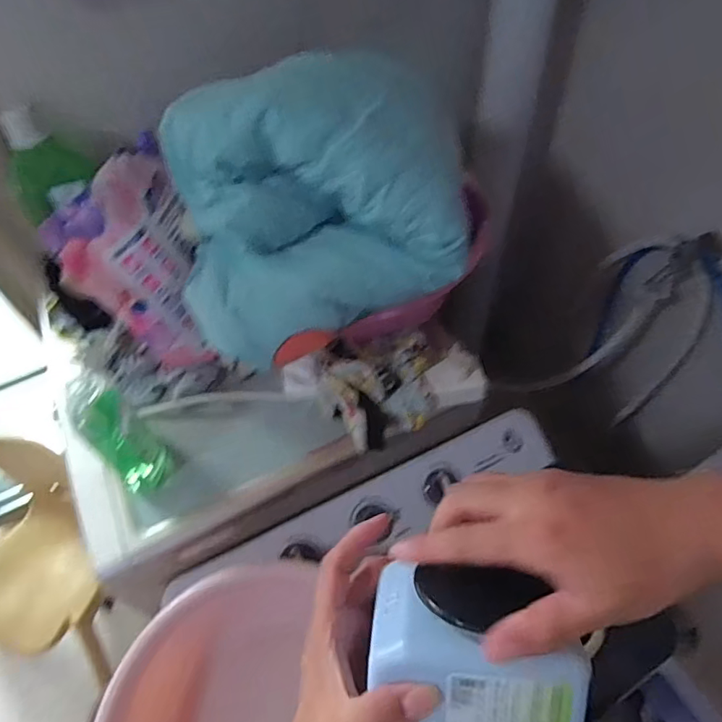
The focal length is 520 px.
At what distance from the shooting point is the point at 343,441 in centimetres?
69.8

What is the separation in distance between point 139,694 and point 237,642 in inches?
4.92

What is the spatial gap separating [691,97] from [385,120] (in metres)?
0.64

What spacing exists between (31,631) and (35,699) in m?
0.38

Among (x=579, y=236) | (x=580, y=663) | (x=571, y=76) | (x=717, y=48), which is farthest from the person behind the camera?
(x=579, y=236)

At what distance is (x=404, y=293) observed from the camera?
578mm

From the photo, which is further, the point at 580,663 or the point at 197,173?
the point at 197,173

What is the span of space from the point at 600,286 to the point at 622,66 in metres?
0.43

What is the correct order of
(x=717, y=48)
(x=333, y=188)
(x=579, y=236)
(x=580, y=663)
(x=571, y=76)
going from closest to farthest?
1. (x=580, y=663)
2. (x=333, y=188)
3. (x=717, y=48)
4. (x=571, y=76)
5. (x=579, y=236)

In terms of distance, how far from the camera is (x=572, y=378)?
4.200ft

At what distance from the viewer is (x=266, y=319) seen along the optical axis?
559 mm

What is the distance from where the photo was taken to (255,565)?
686mm

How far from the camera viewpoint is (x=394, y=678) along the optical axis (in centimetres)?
25.0

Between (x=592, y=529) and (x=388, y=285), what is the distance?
1.229 ft

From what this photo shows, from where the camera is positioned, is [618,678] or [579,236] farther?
[579,236]

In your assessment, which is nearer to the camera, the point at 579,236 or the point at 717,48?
the point at 717,48

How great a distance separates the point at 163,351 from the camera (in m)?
0.70

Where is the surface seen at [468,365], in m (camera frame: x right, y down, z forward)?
(0.142, 0.006, 0.679)

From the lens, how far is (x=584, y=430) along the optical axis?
129.3 cm

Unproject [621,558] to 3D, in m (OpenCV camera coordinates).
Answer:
(0.121, 0.092, 0.240)

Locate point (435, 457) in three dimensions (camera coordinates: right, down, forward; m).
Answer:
(0.109, 0.141, 0.753)

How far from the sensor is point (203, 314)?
57.9cm

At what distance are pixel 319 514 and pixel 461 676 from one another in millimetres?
501
